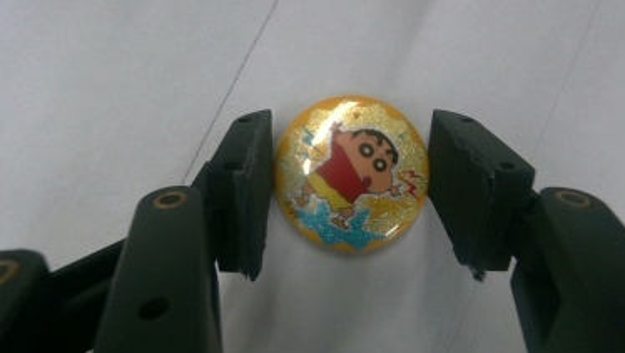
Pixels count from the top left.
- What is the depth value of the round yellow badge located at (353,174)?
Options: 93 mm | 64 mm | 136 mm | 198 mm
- 93 mm
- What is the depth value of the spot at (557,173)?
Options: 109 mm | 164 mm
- 109 mm
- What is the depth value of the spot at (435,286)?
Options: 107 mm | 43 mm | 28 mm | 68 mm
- 107 mm
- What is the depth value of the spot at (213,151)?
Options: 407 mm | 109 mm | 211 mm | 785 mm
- 109 mm
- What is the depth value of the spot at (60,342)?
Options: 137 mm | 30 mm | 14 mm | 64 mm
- 64 mm
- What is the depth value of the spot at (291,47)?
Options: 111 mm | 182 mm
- 111 mm
